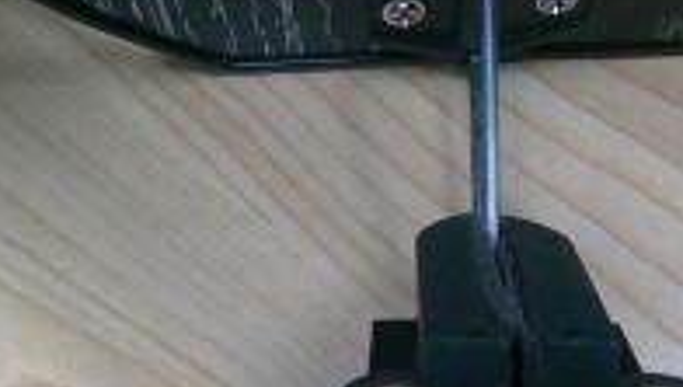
### Along the viewing direction, how far away is pixel (71, 113)?
(A) 0.138 meters
(B) 0.208 meters
(A)

### Is it the case that pixel (430, 130) is closer to the camera than pixel (26, 360)?
(A) No
(B) Yes
(A)

### How far away from the viewer does pixel (520, 162) sit?
(A) 0.128 meters
(B) 0.216 meters
(A)

### How much distance separates the camera from pixel (19, 273)?
(A) 0.221 meters
(B) 0.119 meters
(B)

